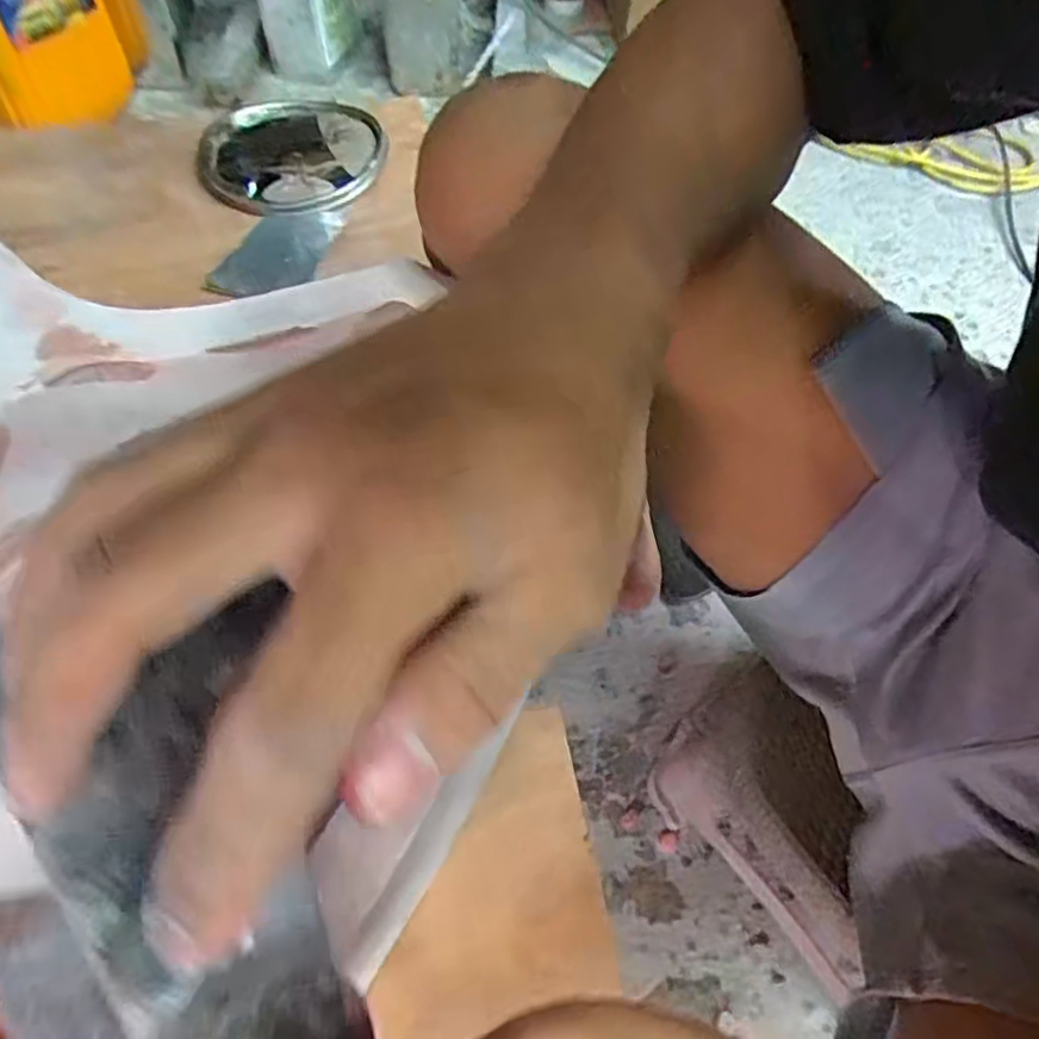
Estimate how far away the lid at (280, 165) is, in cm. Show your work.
Opposite edges: (196, 161), (386, 154)
Real span ≈ 16.5 cm
Span in pixels = √((386 − 196)² + (161 − 154)²) = 190 px
Focal length ≈ 740 px
Depth = focal length × real span / span in pixels = 740 × 16.5 / 190 = 64.3 cm
